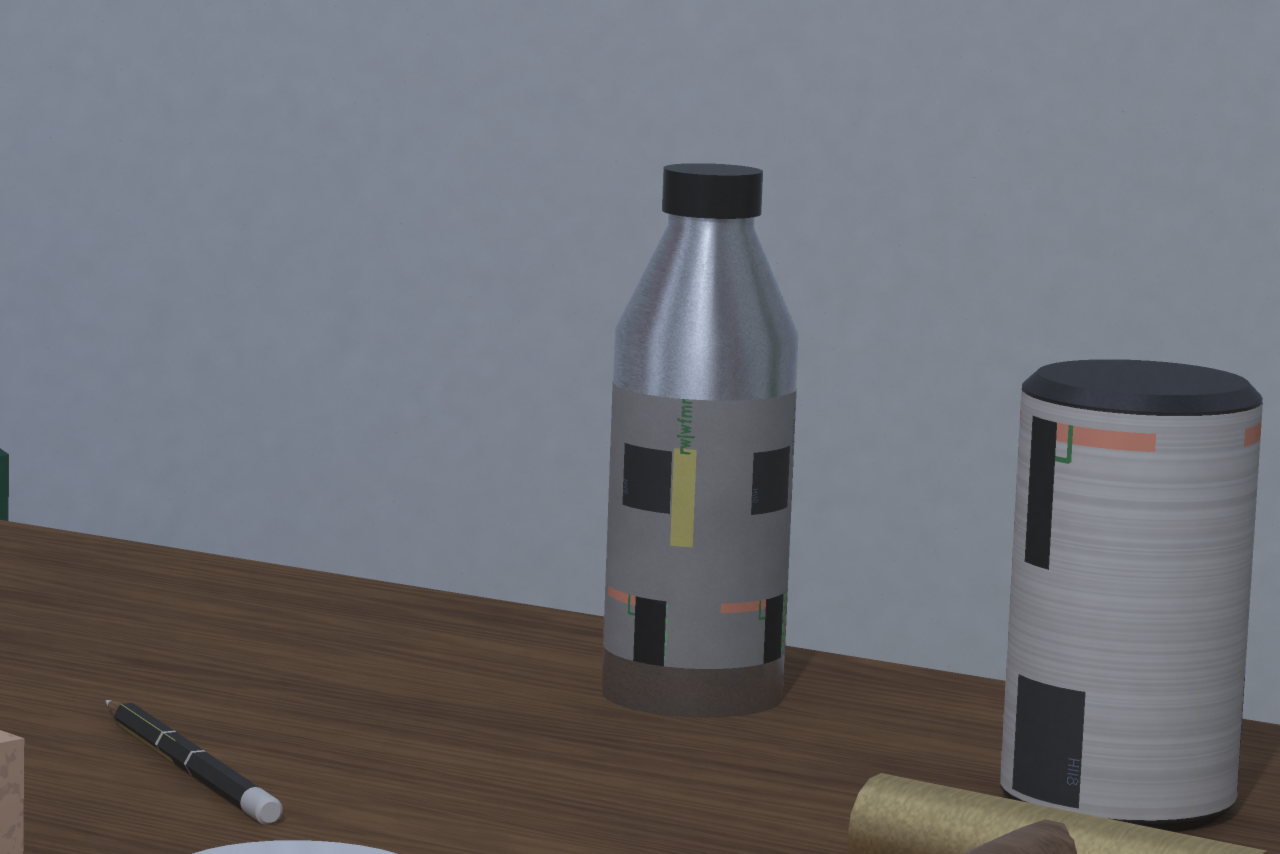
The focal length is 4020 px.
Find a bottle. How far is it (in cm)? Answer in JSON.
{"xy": [701, 462], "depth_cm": 119.5}
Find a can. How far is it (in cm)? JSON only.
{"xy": [1131, 590], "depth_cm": 108.5}
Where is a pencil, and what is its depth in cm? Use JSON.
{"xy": [197, 762], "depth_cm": 111.6}
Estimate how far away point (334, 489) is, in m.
3.760
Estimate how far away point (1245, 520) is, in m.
1.097
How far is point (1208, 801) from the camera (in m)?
1.104
